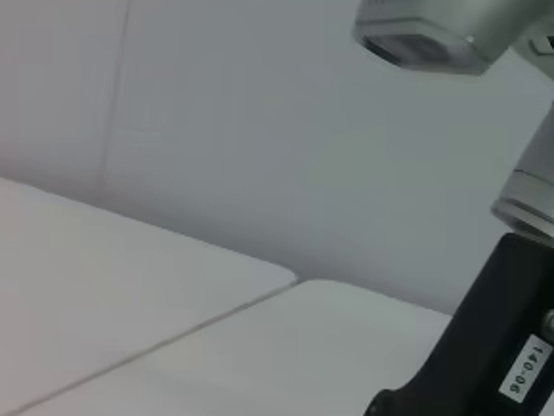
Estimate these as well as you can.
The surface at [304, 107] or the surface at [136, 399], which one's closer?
the surface at [136, 399]
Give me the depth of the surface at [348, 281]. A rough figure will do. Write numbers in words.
ninety-six centimetres
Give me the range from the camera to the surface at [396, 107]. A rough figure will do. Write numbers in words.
ninety-two centimetres
